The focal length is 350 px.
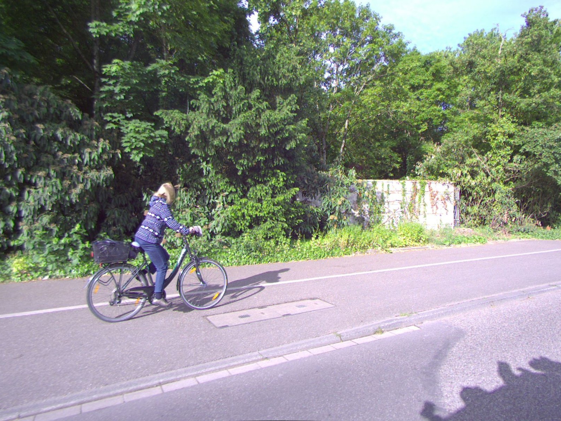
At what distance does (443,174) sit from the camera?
18.4 meters

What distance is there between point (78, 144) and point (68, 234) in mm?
1934

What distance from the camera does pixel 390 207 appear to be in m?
15.7

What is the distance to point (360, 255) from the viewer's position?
949 cm

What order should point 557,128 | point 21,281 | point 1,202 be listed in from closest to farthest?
point 21,281 → point 1,202 → point 557,128

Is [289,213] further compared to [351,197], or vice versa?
[351,197]

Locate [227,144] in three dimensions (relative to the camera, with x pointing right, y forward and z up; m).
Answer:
(-1.21, 7.82, 1.44)

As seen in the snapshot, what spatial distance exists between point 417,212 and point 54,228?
16.6 m

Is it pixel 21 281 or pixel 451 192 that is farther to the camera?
pixel 451 192

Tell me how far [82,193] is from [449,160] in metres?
21.7

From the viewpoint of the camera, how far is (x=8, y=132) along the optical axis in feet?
21.3

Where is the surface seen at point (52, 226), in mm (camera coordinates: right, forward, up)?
(-5070, 7690, -346)

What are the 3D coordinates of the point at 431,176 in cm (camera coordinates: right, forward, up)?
(955, 2192, 204)

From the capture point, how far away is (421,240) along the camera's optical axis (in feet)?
37.7

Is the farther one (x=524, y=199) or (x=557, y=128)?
(x=524, y=199)

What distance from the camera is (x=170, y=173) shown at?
10.4 meters

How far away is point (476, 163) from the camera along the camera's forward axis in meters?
19.0

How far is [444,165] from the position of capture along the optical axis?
2053cm

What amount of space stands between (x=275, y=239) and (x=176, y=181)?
313cm

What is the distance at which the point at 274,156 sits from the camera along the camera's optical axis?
336 inches

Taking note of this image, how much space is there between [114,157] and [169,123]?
1.78m

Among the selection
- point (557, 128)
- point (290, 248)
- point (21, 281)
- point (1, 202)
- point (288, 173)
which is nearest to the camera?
point (21, 281)

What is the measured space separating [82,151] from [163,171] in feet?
8.91
